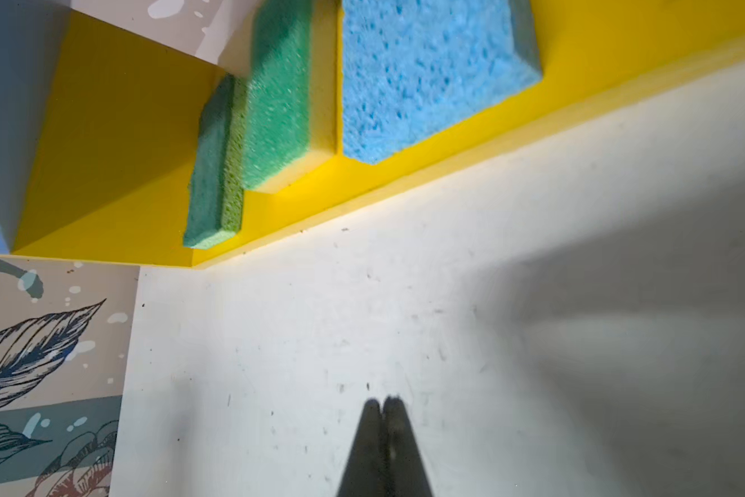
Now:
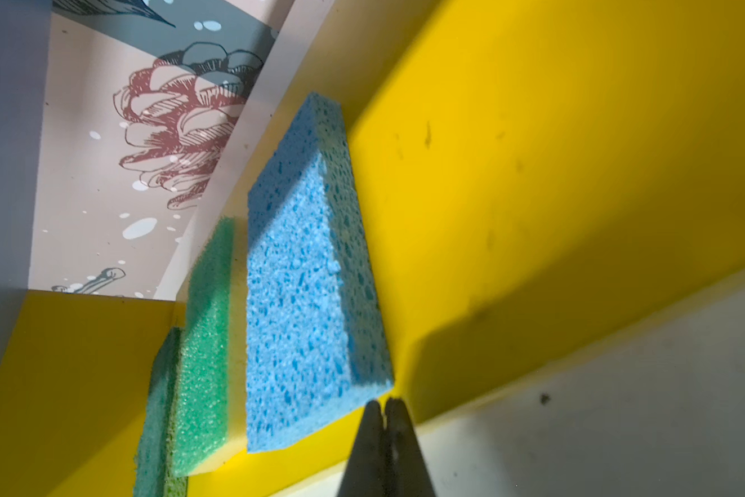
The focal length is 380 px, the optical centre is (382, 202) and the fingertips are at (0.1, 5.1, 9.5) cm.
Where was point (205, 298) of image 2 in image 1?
[279, 29]
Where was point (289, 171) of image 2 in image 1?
out of view
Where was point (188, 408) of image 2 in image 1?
[260, 130]
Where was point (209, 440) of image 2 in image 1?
[291, 148]
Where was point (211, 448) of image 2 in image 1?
[294, 155]
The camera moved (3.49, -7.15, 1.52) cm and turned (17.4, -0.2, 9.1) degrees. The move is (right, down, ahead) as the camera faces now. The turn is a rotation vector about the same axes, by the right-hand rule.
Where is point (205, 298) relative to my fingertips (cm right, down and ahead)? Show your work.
Match in image 1: (279, 29)
Lens distortion: small, but non-square pixels can throw off triangulation
Depth ≈ 21.8 cm
Right of the camera ≈ -10.2 cm
Down from the camera ≈ 5.1 cm
From the fingertips = (right, down, depth) - fingertips = (-10.2, 5.1, 21.8) - (0.1, 5.1, 9.5) = (-10.3, 0.0, 12.3) cm
Between the fingers? no
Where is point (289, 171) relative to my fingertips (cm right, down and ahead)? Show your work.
Match in image 1: out of view, so can't triangulate
Depth ≈ 15.6 cm
Right of the camera = (x - centre x) * depth / focal length = (289 - 382) * 15.6 / 380 = -3.8 cm
Down from the camera = (y - centre y) * depth / focal length = (171 - 202) * 15.6 / 380 = -1.3 cm
From the fingertips = (right, down, depth) - fingertips = (-3.8, -1.3, 15.6) - (0.1, 5.1, 9.5) = (-3.9, -6.4, 6.1) cm
Between the fingers? no
